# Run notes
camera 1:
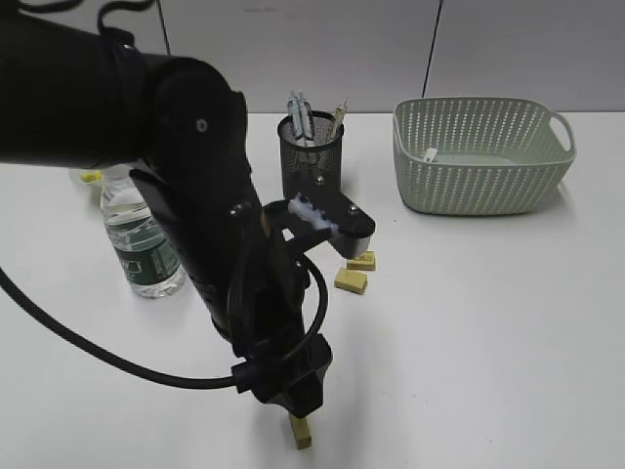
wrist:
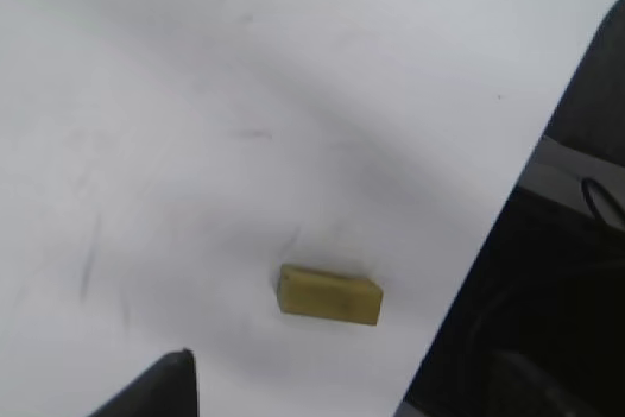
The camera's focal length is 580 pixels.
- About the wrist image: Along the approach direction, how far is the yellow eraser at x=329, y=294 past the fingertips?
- 6.7 centimeters
